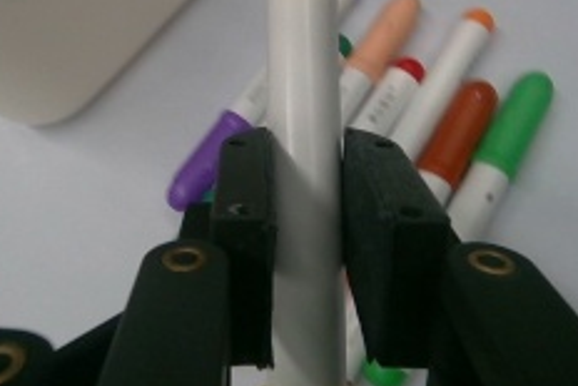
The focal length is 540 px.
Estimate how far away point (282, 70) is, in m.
0.114
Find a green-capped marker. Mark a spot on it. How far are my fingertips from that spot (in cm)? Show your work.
Where the fingertips would meet: at (294, 163), depth ≈ 11.2 cm
Green-capped marker: at (524, 108), depth ≈ 21.1 cm
Forward = object depth − fingertip depth = 21.1 − 11.2 = 9.9 cm
Right of the fingertips ≈ 9.8 cm
Down from the fingertips ≈ -1.6 cm
Straight-line distance = √(forward² + right² + down²) = √(9.9² + 9.8² + (-1.6)²) = 14.0 cm
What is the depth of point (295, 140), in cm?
10.3
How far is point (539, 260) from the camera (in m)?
0.200
